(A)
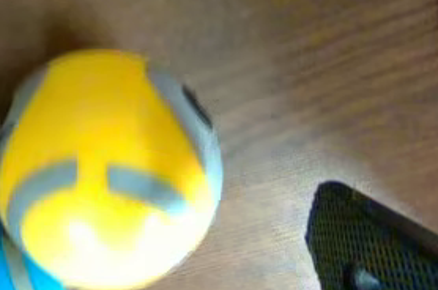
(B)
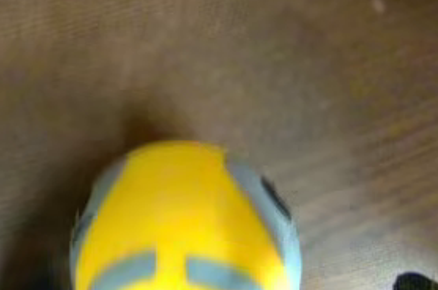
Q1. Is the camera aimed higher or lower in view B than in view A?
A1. higher

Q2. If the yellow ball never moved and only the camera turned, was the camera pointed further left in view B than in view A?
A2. yes

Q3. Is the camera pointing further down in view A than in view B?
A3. yes

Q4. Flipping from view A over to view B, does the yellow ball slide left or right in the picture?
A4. right

